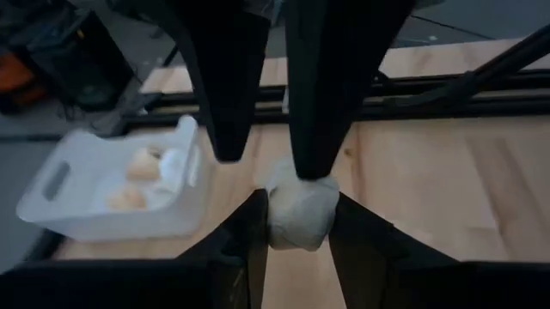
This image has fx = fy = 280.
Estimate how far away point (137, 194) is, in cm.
36.8
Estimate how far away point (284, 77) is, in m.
0.508
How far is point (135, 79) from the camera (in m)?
2.270
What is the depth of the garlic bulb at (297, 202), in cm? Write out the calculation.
Physical size: about 2.3 cm
Edge pixels: (268, 201), (336, 204)
Size in the image = sqrt((336 - 268)^2 + (204 - 201)^2) = 68 px
Distance = focal length * physical size / size in the image = 280 * 2.3 / 68 = 9.5 cm
